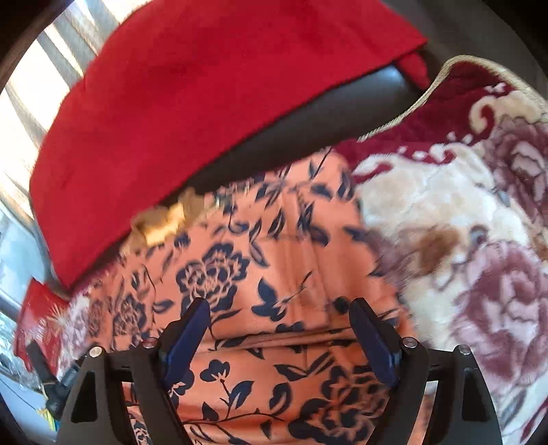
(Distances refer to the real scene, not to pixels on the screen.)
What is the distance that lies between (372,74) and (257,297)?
0.31m

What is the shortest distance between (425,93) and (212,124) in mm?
315

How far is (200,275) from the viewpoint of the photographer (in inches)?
6.36

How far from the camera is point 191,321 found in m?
0.08

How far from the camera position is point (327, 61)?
20.5 centimetres

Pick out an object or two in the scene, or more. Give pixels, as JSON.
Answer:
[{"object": "window", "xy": [24, 103]}]

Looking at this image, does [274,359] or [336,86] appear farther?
[336,86]

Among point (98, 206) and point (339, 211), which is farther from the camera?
point (98, 206)

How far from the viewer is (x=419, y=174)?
0.528 ft

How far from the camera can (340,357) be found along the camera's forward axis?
0.325 feet

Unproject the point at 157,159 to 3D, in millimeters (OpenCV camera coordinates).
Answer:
(-197, -125, 289)

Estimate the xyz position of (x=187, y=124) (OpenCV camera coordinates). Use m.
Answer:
(-0.134, -0.167, 0.262)

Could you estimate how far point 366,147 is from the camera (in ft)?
0.71

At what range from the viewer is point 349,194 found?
0.15 meters

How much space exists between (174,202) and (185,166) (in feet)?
0.21

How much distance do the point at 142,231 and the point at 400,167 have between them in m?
0.34

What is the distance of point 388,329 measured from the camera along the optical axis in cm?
7.4

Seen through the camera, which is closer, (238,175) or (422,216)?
(422,216)
